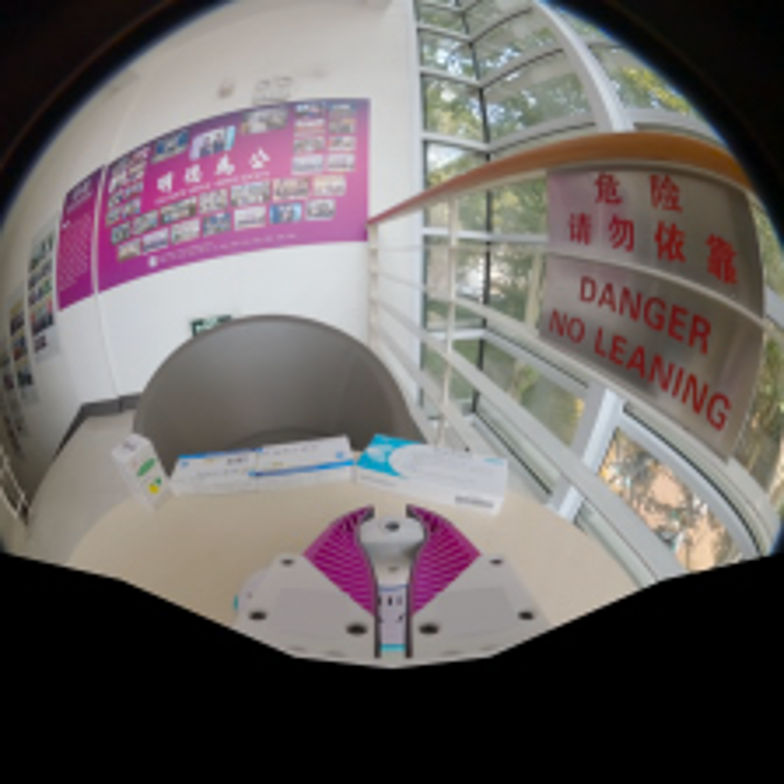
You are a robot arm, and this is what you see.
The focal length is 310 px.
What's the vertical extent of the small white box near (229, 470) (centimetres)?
The small white box near (229, 470) rises 1.8 cm from the tabletop.
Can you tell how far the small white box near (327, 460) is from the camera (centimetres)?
In this image, the depth of the small white box near (327, 460) is roughly 33.2 cm.
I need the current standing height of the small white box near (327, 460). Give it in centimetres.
In this pose, the height of the small white box near (327, 460) is 1.8 cm.
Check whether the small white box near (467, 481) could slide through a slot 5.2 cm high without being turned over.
Yes
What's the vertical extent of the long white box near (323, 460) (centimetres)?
In this pose, the height of the long white box near (323, 460) is 1.8 cm.
